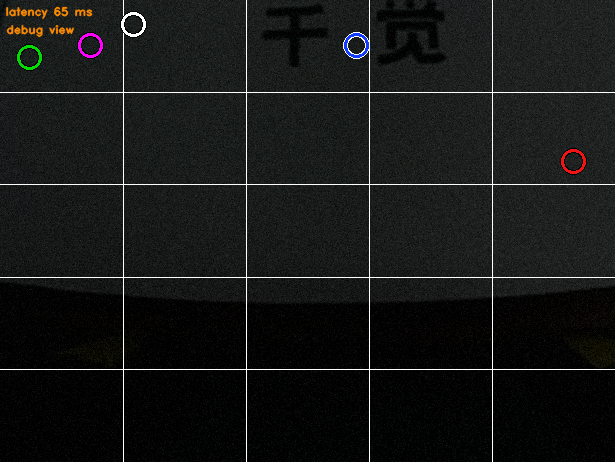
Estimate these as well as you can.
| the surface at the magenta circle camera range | 104 mm |
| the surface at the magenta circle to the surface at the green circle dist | 21 mm |
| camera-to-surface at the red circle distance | 95 mm |
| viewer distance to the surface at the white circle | 103 mm |
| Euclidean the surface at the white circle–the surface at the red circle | 104 mm |
